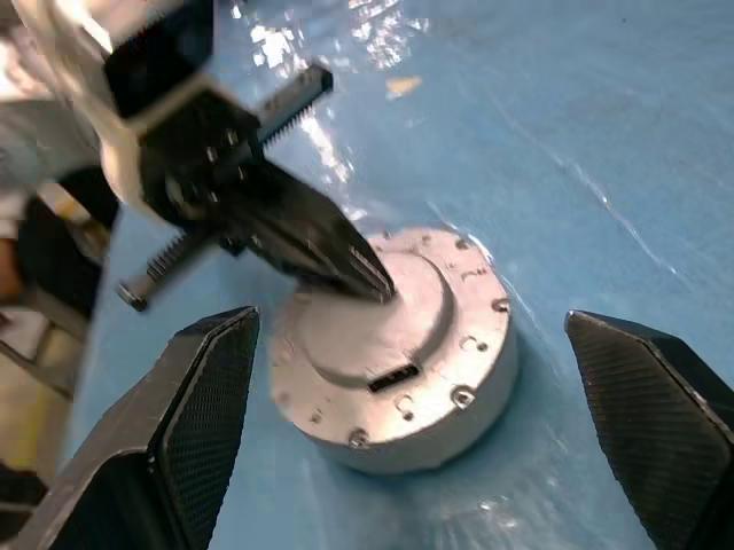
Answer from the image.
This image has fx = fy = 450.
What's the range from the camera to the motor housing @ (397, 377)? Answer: Approximately 13.9 cm.
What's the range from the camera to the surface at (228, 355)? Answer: Approximately 8.2 cm.
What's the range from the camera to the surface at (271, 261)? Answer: Approximately 16.6 cm.
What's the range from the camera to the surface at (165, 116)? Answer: Approximately 15.2 cm.
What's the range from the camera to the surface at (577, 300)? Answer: Approximately 18.2 cm.
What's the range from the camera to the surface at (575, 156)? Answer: Approximately 23.3 cm.
